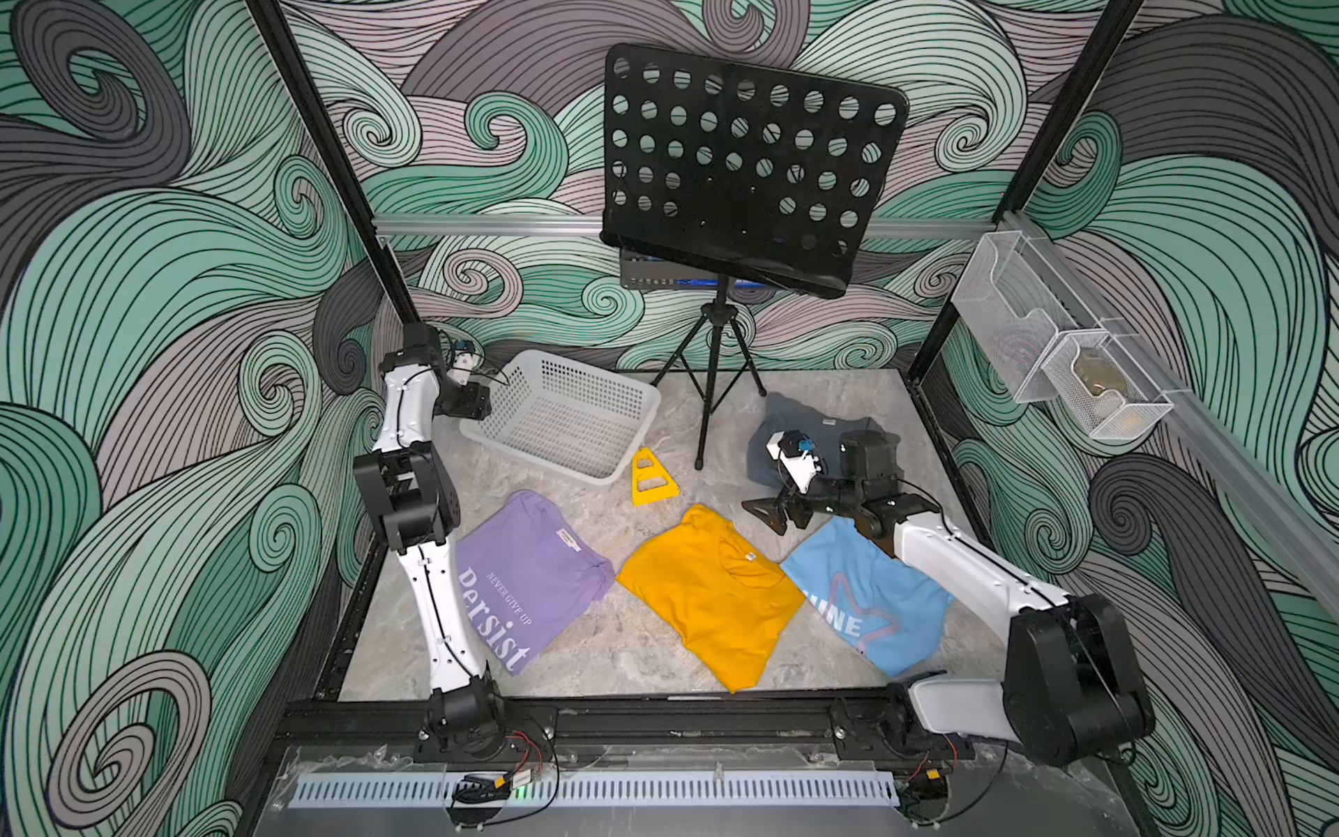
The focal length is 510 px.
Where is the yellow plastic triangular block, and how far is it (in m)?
(652, 483), 1.026 m
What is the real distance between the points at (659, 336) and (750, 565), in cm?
56.8
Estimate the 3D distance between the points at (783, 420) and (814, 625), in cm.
41.3
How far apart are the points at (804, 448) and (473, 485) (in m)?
0.67
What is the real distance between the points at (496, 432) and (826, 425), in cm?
71.8
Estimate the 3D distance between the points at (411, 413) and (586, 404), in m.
0.50
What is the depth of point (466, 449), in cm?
108.1
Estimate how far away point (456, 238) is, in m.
1.01
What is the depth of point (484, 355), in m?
1.24
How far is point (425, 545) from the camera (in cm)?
64.5
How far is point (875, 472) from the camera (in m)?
0.68
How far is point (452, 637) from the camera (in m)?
0.64
